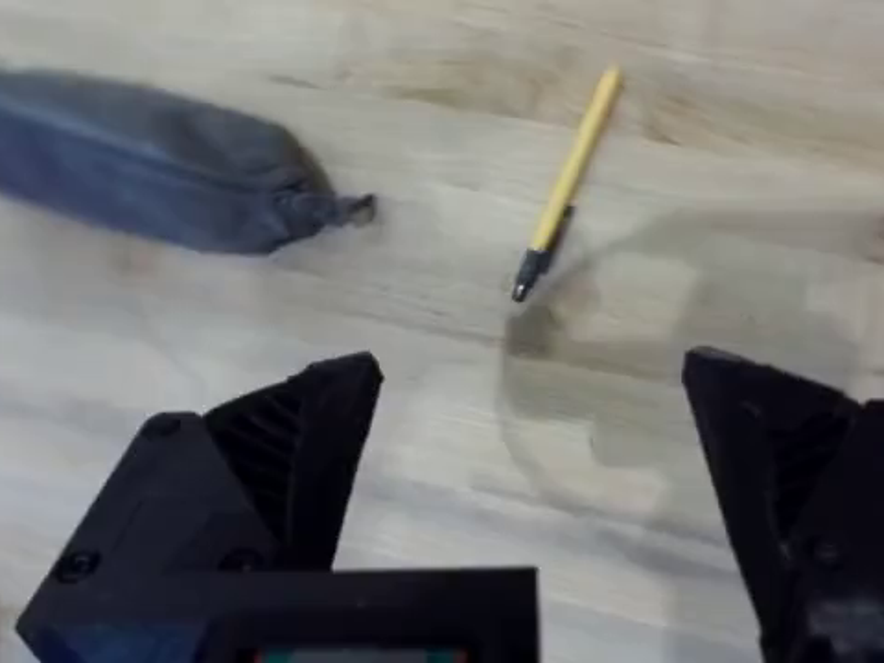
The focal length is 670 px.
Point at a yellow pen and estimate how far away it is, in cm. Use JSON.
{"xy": [568, 183], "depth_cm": 38.7}
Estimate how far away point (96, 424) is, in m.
0.441
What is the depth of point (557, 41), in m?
0.388
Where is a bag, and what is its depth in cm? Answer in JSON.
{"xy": [133, 157], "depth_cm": 34.2}
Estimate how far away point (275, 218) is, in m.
0.378
